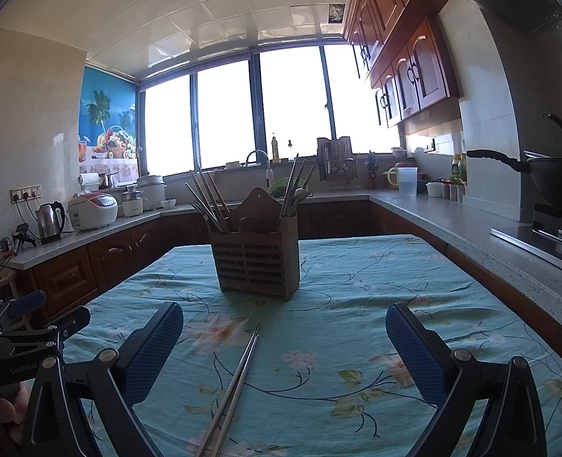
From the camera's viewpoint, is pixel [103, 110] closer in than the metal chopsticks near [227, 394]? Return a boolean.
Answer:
False
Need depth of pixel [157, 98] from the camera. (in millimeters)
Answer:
2094 mm.
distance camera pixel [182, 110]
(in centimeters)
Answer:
210.1 cm.
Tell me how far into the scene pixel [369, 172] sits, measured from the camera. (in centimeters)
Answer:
168.0 cm.
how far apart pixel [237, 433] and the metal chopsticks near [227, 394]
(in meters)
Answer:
0.049 m.
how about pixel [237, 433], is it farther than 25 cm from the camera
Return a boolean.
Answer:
False
